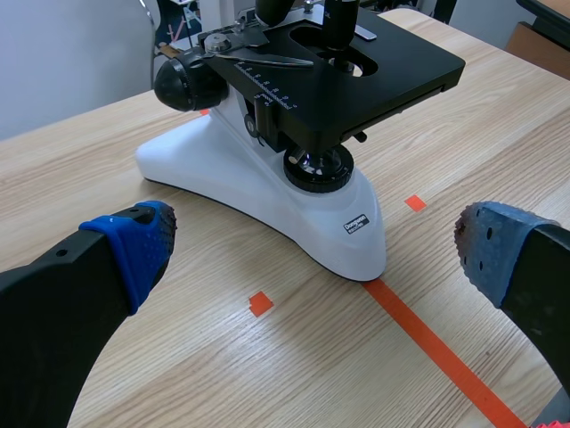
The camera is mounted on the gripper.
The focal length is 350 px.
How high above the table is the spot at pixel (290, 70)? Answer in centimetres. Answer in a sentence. Its height is 18.6cm.
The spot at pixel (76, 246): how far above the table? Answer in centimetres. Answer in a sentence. Its height is 24.0cm.
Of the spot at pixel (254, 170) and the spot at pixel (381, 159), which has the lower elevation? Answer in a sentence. The spot at pixel (381, 159) is lower.
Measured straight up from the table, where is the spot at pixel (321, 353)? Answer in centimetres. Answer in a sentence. It's 0.0cm up.
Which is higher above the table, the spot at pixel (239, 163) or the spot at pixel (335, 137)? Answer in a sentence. It's the spot at pixel (335, 137).
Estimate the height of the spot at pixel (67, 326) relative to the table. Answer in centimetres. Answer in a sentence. Its height is 23.4cm.
